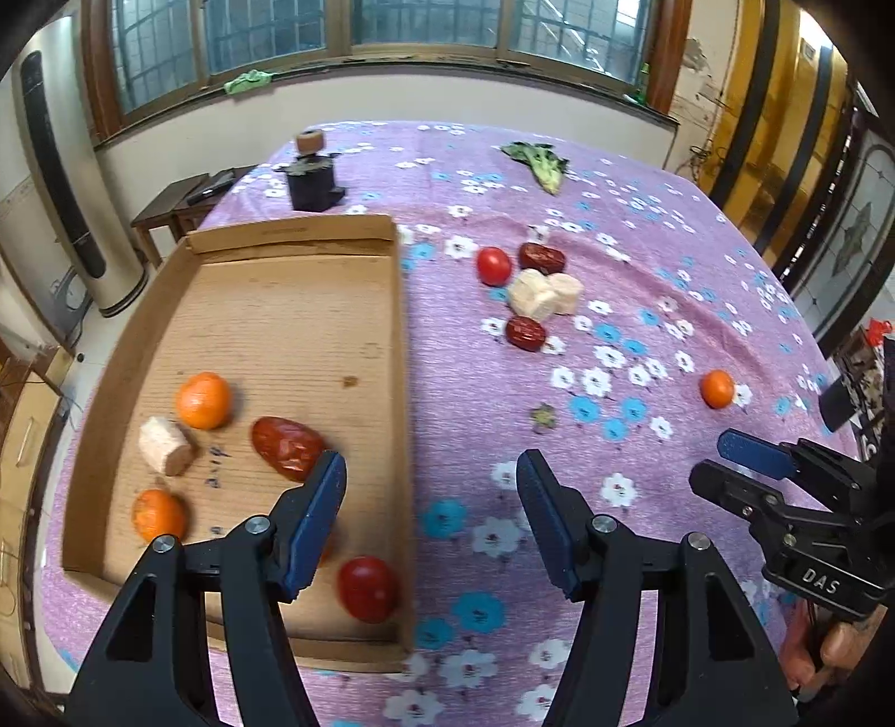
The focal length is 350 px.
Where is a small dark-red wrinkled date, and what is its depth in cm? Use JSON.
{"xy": [526, 334], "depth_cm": 23.2}
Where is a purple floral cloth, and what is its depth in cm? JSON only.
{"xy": [678, 301], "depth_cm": 26.6}
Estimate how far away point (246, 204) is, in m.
0.33
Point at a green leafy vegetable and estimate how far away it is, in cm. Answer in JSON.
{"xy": [548, 168], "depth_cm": 41.4}
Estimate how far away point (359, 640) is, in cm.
12.7
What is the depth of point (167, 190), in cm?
108.1
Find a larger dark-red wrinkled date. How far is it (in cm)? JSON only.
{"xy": [287, 445], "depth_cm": 15.6}
